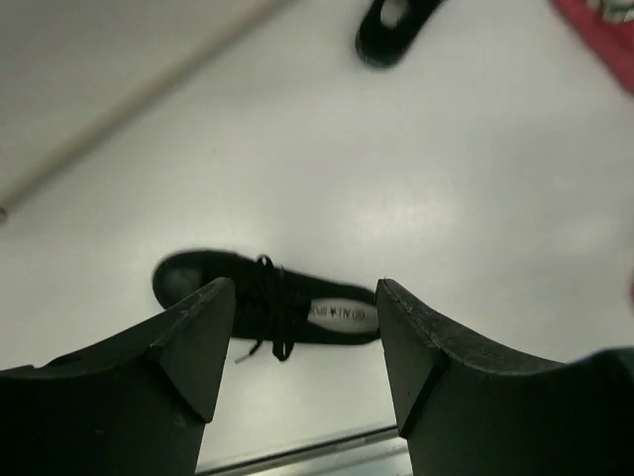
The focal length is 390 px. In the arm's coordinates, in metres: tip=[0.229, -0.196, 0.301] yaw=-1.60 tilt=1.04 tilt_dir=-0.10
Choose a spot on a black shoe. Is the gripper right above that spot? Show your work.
Black shoe: pixel (287, 307)
Where the gripper would land: (286, 294)
Offset right in the picture ≈ 0.000 m
Offset up in the picture ≈ -0.013 m
Picture right, in the arm's axes = (cos(yaw), sin(yaw)) = (cos(-1.60), sin(-1.60)) = (-0.029, -1.000)
Picture up, in the arm's axes = (-sin(yaw), cos(yaw)) = (1.000, -0.029)
Move = offset right × picture right + offset up × picture up = 0.000 × (-0.029, -1.000) + (-0.013) × (1.000, -0.029) = (-0.013, 0.000) m
New position = tip + move = (0.229, -0.196) + (-0.013, 0.000) = (0.216, -0.196) m
Distance to move = √((-0.013)² + 0.000²) = 0.013 m
Lined up (within 0.02 m)? 0.013 < 0.02, so yes
